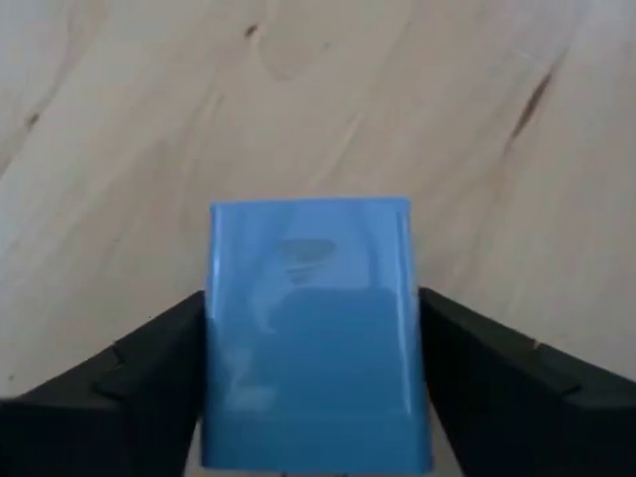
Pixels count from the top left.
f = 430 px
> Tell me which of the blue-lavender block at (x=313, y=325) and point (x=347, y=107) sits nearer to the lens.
the blue-lavender block at (x=313, y=325)
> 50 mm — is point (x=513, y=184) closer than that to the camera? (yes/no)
no
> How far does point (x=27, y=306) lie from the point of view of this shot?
~11.5 cm
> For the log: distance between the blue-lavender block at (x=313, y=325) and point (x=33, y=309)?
~8.5 cm
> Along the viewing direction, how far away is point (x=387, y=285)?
~8.6 cm
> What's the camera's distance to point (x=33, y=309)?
~11.5 cm
